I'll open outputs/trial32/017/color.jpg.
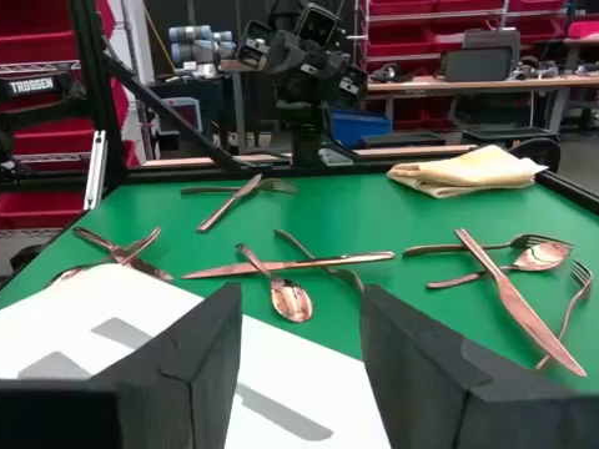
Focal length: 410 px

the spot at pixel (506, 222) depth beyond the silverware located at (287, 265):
0.111 metres
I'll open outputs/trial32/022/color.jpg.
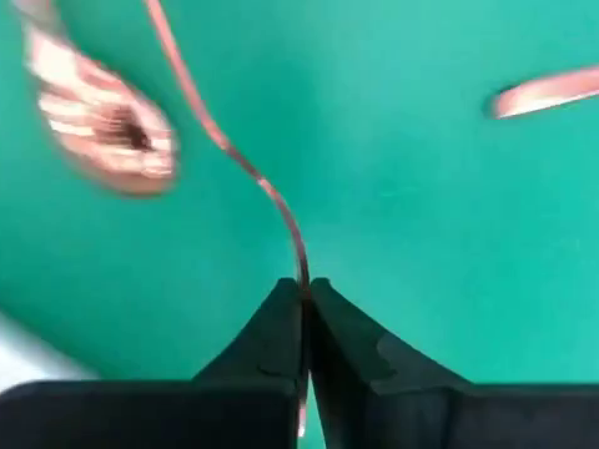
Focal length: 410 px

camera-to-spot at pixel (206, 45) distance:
0.137 metres
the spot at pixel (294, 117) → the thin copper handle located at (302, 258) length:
0.054 metres
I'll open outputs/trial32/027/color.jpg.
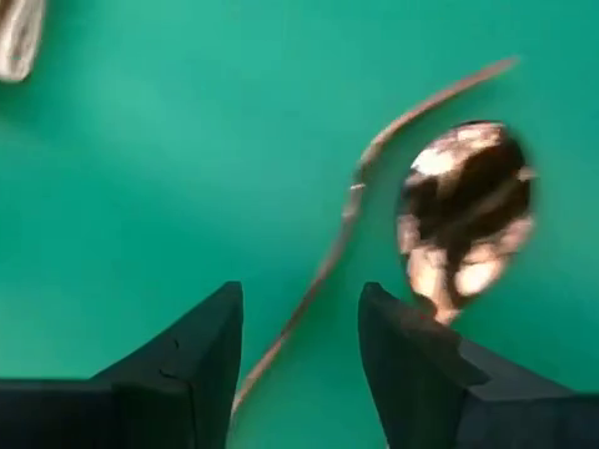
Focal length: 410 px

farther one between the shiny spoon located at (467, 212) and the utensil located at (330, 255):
The utensil
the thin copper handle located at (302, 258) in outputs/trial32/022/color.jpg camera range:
0.160 metres
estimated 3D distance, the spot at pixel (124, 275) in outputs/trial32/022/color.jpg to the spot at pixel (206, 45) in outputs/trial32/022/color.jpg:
0.095 metres
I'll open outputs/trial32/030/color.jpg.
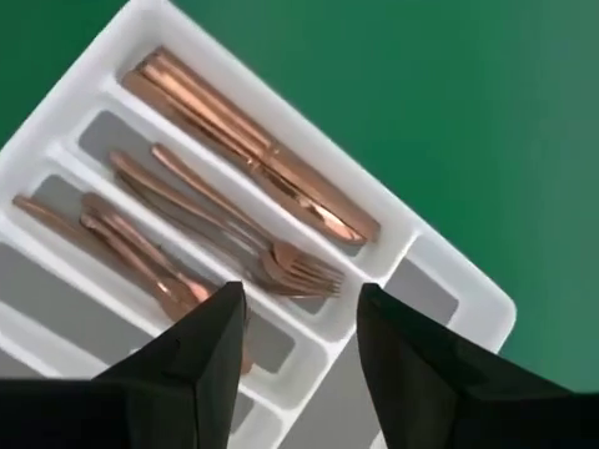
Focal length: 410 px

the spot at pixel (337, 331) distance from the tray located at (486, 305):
0.141 metres
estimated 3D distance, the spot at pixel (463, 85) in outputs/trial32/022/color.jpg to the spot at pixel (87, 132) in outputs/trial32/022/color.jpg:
0.136 metres
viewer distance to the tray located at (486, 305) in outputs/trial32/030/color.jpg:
0.364 metres
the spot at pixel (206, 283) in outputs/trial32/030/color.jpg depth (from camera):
0.292 metres
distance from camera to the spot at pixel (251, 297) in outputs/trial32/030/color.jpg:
0.293 metres
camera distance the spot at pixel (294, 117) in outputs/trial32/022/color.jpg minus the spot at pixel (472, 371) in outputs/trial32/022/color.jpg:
-0.036 metres
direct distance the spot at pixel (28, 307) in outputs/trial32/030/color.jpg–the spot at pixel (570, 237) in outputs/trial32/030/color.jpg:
0.501 metres
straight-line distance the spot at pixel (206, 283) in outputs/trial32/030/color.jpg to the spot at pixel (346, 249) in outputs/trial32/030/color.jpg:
0.118 metres
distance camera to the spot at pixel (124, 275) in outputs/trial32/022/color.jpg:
0.159 metres
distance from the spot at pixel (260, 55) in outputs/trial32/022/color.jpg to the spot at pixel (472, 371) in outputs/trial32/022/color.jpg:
0.158 metres
